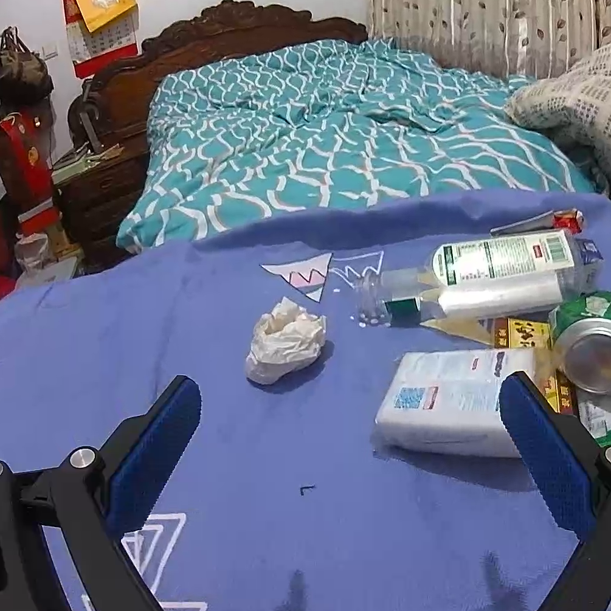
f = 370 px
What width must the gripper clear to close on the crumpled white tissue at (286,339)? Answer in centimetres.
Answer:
5.2 cm.
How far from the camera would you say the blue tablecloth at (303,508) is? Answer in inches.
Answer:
7.7 in.
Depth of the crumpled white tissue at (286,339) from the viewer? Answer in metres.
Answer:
0.273 m.
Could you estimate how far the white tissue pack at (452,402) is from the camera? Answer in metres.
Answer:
0.200 m.
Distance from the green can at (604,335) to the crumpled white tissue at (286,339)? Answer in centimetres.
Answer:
22.1 cm.
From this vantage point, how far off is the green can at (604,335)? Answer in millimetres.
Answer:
193 mm.
